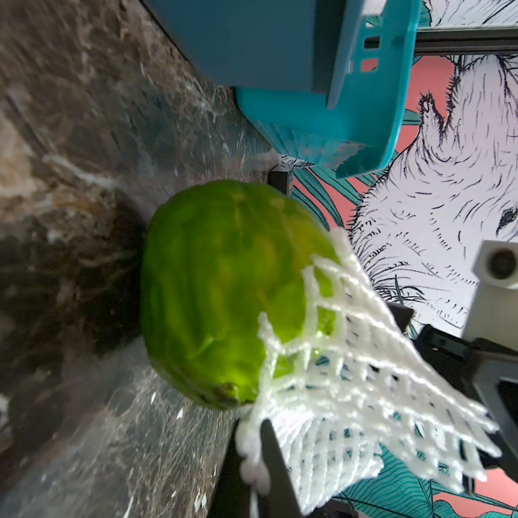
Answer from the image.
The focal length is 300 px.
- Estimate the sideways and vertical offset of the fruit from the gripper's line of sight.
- 0.5 cm to the left / 5.4 cm up
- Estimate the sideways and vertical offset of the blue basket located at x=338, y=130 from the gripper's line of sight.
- 5.6 cm to the right / 7.1 cm up
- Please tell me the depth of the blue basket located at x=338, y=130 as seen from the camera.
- 19.5 cm
